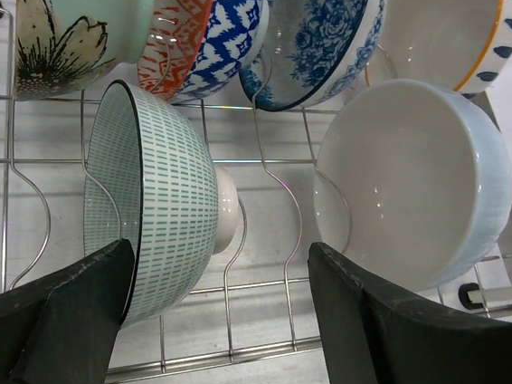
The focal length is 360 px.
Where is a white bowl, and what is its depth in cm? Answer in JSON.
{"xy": [411, 184], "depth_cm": 20.4}
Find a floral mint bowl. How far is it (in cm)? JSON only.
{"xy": [67, 34], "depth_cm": 15.2}
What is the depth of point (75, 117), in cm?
26.2
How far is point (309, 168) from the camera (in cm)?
30.3
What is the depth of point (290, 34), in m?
0.27
